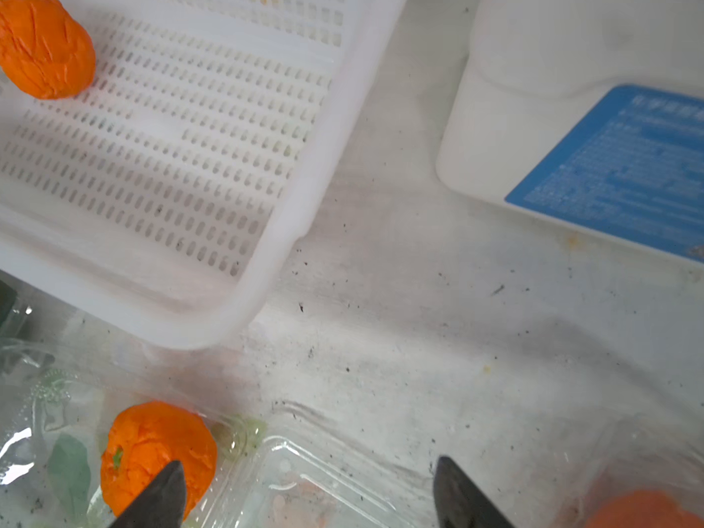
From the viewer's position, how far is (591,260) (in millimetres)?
254

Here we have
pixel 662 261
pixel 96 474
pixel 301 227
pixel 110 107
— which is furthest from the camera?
pixel 110 107

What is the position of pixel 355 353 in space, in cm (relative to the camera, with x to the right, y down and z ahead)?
(0.1, 5.8, 23.1)

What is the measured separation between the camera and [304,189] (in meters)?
0.147

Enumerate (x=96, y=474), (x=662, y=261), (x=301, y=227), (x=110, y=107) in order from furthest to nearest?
1. (x=110, y=107)
2. (x=662, y=261)
3. (x=96, y=474)
4. (x=301, y=227)

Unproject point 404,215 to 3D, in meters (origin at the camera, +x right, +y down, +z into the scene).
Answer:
(0.037, -0.033, 0.258)

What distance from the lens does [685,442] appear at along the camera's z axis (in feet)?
0.742

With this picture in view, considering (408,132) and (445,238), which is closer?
(445,238)

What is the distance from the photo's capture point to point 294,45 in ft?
0.954

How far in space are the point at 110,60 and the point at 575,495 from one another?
47.7 cm

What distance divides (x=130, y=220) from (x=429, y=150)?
244 mm

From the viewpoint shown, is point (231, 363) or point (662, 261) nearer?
point (231, 363)

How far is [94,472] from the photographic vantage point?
0.203 meters

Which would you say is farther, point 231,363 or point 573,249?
point 573,249

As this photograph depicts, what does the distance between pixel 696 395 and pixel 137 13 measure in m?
0.516

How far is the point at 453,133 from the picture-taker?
20.3 centimetres

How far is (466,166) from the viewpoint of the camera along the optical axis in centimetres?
22.2

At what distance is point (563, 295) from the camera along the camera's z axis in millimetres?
247

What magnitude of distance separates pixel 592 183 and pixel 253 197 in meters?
0.213

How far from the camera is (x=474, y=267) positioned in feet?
0.818

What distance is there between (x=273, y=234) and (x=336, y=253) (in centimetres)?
10.6

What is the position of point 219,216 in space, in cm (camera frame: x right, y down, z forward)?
(-10.6, -3.5, 25.4)

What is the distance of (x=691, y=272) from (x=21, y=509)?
480mm
